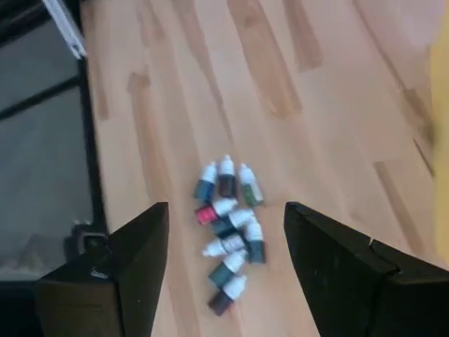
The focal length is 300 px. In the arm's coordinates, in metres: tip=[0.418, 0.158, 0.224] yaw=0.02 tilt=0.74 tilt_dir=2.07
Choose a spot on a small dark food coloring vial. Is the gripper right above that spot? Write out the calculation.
Small dark food coloring vial: at (231, 290)
Where the gripper would land: (298, 240)
Error right in the picture ≈ -0.068 m
Error up in the picture ≈ -0.050 m
Picture right, in the arm's axes = (cos(yaw), sin(yaw)) = (cos(0.02), sin(0.02)) = (1.000, 0.020)
Picture up, in the arm's axes = (-sin(yaw), cos(yaw)) = (-0.020, 1.000)
Move = error right × picture right + error up × picture up = -0.068 × (1.000, 0.020) + (-0.050) × (-0.020, 1.000) = (-0.067, -0.051) m
New position = tip + move = (0.418, 0.158) + (-0.067, -0.051) = (0.351, 0.107) m
Length of the move = √((-0.067)² + (-0.051)²) = 0.084 m
Lined up (within 0.02 m)? 0.084 ≥ 0.02, so no
